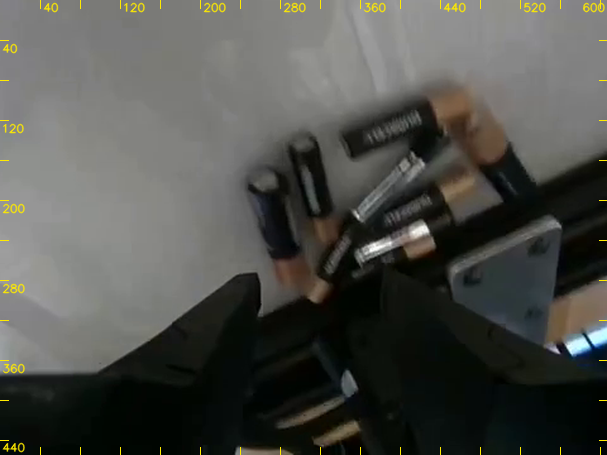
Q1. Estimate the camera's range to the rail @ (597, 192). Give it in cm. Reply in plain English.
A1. Along the camera's viewing axis, the rail @ (597, 192) is 18.6 centimetres out.

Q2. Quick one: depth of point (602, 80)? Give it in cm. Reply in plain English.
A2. Relative to the camera, point (602, 80) sits at a depth of 16.3 centimetres.

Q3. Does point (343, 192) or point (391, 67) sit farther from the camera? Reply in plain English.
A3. Of point (343, 192) and point (391, 67), the more remote from the camera is point (343, 192).

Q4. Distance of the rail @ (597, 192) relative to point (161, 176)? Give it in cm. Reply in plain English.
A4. Straight-line distance, point (161, 176) to the rail @ (597, 192): 18.4 centimetres.

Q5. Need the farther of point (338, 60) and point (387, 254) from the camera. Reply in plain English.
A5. Between point (387, 254) and point (338, 60), the one that lies farther from the camera is point (387, 254).

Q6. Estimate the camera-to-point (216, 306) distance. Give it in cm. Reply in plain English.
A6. Along the camera's viewing axis, point (216, 306) is 8.2 centimetres out.

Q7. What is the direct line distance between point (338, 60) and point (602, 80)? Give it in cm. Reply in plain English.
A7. The segment joining point (338, 60) and point (602, 80) has a length of 11.0 centimetres.

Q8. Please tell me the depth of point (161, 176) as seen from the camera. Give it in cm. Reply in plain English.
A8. The depth of point (161, 176) is 13.5 centimetres.

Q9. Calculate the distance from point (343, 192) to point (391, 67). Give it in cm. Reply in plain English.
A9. Taking depth into account, point (343, 192) and point (391, 67) are 4.8 centimetres apart.

